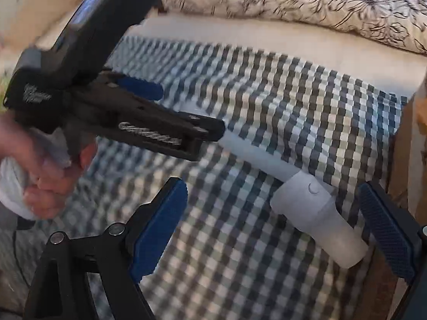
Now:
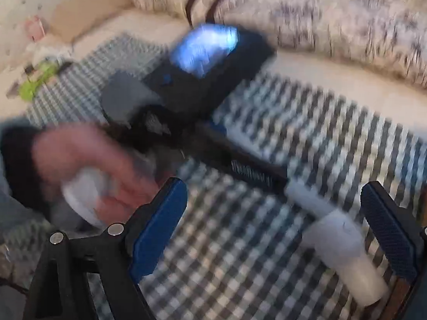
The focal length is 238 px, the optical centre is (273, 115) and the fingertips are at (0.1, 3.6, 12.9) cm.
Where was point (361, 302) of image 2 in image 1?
[343, 264]
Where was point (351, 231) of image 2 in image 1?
[319, 192]
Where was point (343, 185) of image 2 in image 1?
[306, 144]
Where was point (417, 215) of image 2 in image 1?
[388, 169]
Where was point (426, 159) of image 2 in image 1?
[390, 111]
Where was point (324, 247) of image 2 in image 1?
[295, 212]
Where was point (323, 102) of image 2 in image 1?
[276, 65]
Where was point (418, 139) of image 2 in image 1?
[380, 92]
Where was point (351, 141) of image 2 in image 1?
[310, 100]
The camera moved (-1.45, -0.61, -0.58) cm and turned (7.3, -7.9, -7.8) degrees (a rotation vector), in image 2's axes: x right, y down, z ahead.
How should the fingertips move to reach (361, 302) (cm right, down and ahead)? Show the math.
In image 1: (343, 264)
Lens distortion: too large to triangulate
Depth by eye ≈ 14.5 cm
Right of the camera ≈ 7.4 cm
Down from the camera ≈ 15.8 cm
From the fingertips = (right, down, depth) - fingertips = (7.4, 15.8, 14.5) - (0.1, 3.6, 12.9) = (7.3, 12.2, 1.6) cm
If I closed now, would that point be between the fingertips? no
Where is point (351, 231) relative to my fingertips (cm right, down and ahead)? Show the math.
In image 1: (319, 192)
Lens distortion: too large to triangulate
Depth by eye ≈ 16.9 cm
Right of the camera ≈ 6.3 cm
Down from the camera ≈ 9.4 cm
From the fingertips = (right, down, depth) - fingertips = (6.3, 9.4, 16.9) - (0.1, 3.6, 12.9) = (6.2, 5.8, 4.0) cm
If I closed now, would that point be between the fingertips? no
